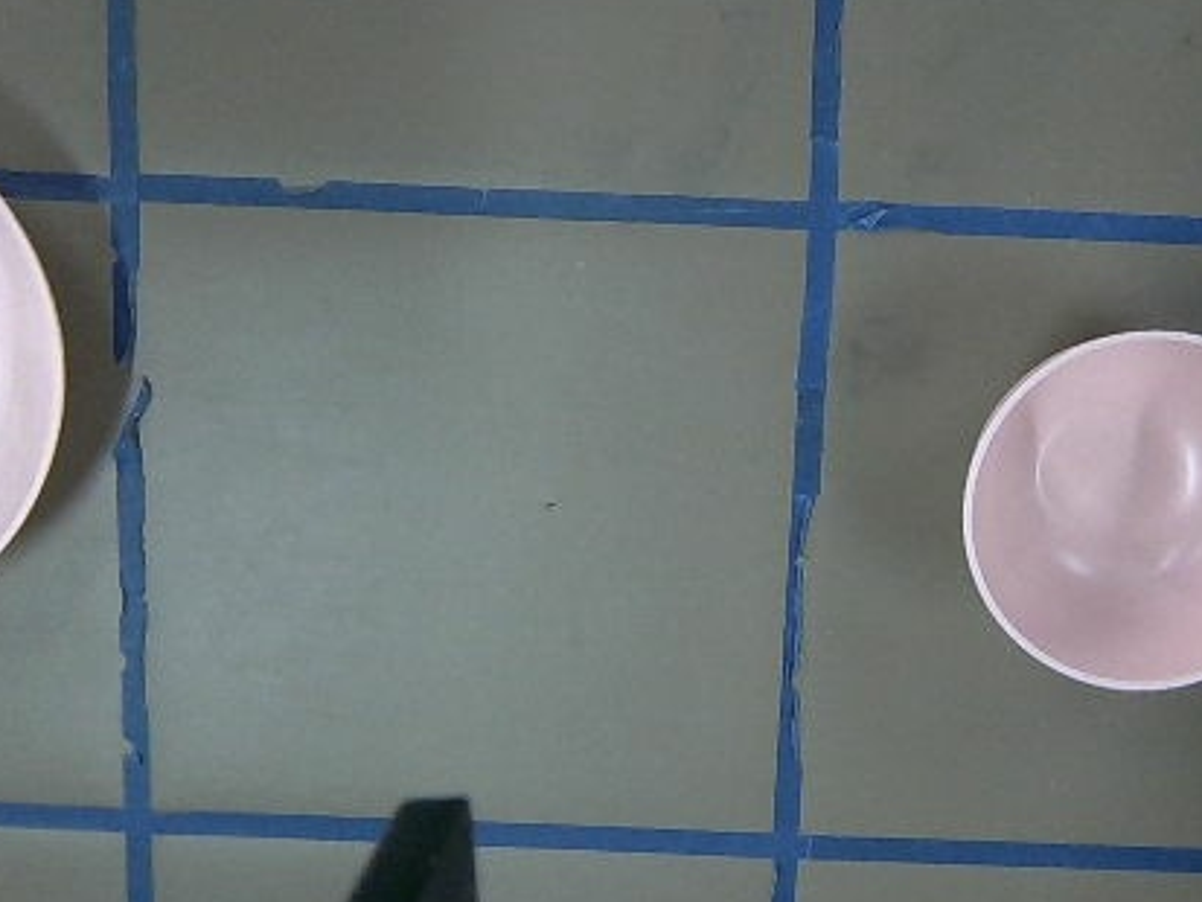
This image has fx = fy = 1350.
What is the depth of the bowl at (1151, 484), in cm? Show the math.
Actual size ≈ 12.0 cm
Edges: (1148, 333), (1148, 688)
Size in pixels = 688 - 333 = 355 px
Depth = focal length * actual size / size in pixels = 1350 * 12.0 / 355 = 45.6 cm
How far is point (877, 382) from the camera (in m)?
0.488
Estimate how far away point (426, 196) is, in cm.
47.5
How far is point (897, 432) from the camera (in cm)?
49.1
